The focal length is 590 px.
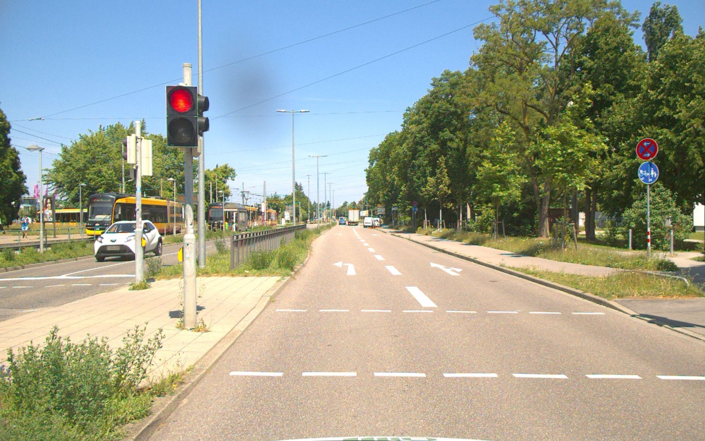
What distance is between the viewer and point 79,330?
24.2 feet

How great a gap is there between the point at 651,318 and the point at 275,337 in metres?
5.82

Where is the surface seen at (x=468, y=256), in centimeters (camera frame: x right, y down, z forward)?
(427, 147, 2301)

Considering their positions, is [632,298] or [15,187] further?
[15,187]

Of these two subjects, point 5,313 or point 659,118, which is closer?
point 5,313

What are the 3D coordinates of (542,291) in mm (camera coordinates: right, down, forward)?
(3916, 1512, 12564)

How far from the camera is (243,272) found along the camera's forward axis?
48.7ft

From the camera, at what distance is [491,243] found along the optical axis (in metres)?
29.9

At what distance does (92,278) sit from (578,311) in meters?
12.4

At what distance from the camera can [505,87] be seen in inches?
1264

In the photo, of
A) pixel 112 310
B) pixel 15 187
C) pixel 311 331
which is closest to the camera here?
pixel 311 331

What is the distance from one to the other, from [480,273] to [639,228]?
13.6 m

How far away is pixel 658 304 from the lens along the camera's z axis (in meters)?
10.3

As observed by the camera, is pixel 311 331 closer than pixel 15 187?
Yes

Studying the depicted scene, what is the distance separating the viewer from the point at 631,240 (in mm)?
25424

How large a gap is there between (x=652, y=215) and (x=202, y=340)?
24515 millimetres

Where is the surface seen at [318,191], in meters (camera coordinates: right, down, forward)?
(-4.73, -2.89, 71.20)

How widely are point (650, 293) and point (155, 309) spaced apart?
8738mm

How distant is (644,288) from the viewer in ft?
36.8

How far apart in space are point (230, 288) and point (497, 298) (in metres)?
5.26

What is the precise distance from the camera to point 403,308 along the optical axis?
10.0 metres

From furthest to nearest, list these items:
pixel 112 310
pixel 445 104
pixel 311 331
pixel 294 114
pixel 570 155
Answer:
pixel 445 104
pixel 294 114
pixel 570 155
pixel 112 310
pixel 311 331

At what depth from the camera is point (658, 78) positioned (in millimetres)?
30658
